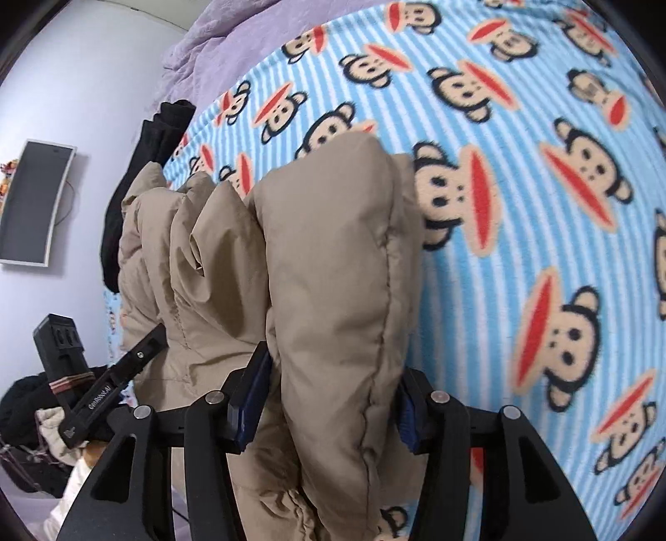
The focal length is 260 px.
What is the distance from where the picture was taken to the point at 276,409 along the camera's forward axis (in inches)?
4.05

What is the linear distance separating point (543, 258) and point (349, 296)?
0.112 m

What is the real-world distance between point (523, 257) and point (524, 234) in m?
0.013

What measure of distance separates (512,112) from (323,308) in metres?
0.177

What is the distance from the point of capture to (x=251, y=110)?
0.253m

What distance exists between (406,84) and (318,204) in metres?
0.172

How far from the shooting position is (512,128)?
0.109m

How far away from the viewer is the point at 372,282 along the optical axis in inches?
3.16

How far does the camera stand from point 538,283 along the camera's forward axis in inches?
3.94

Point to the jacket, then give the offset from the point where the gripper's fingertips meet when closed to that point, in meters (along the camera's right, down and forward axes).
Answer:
(333,271), offset (0.001, -0.041, -0.048)

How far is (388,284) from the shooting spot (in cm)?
8.2

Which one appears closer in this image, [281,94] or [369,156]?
[369,156]

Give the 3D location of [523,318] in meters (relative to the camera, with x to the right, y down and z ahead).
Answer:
(0.103, 0.018, 0.103)

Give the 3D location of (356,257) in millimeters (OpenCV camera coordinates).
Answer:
(9, -8, 80)

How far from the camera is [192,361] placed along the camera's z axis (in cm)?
12.9

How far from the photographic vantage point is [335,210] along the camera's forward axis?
0.268ft

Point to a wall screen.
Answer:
(33, 204)

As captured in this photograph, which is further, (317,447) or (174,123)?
(174,123)

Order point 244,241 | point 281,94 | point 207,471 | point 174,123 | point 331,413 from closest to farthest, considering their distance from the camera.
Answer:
point 207,471 → point 331,413 → point 244,241 → point 281,94 → point 174,123
